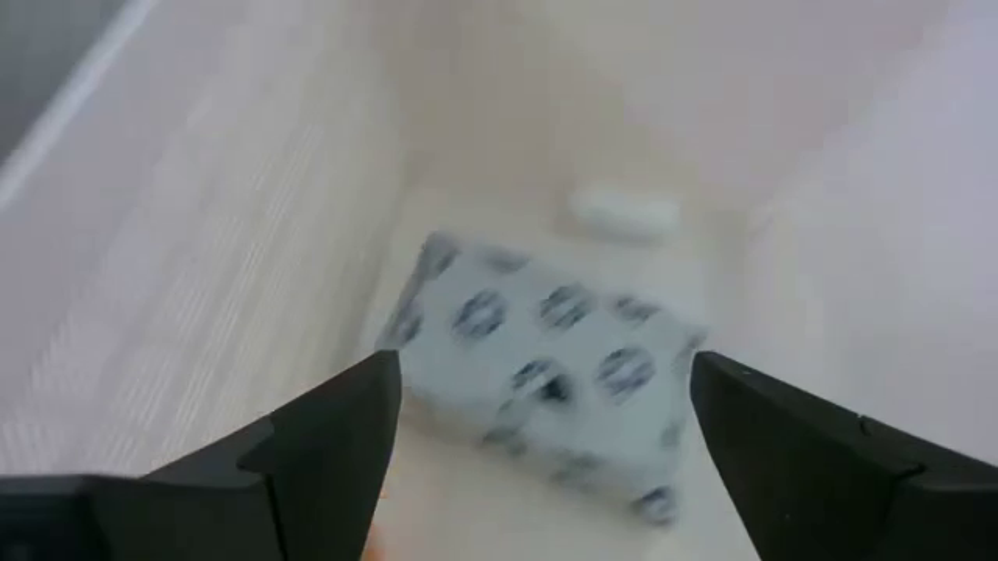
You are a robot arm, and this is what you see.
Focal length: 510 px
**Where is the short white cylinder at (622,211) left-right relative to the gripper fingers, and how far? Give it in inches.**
right 2.9 in

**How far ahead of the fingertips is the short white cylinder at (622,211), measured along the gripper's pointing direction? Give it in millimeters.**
262 mm

